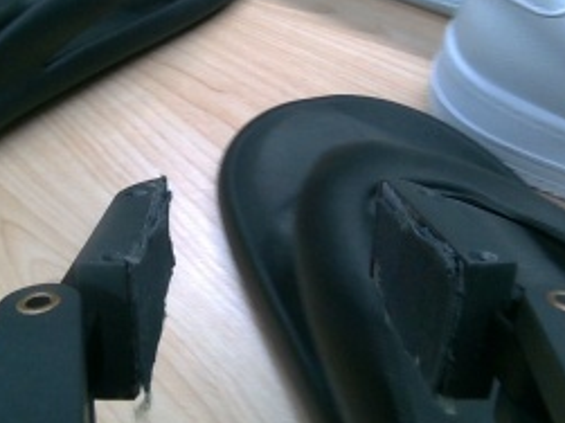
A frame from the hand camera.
The depth of the point at 377,131 exceeds that of the point at 437,385 by 0.14 meters.
As the crow flies, the point at 377,131 to the point at 437,385 is 0.15 meters.
The vector from the point at 95,68 to the point at 77,196 has a length of 0.08 meters.
The point at 48,73 appears at a camera distance of 0.25 meters.
The point at 48,73 and the point at 559,59 are 0.23 meters apart.
From the viewpoint of this photo, the point at 536,172 is 0.21 meters away.
Of the point at 95,68 and the point at 559,59, the shallower in depth is the point at 559,59.
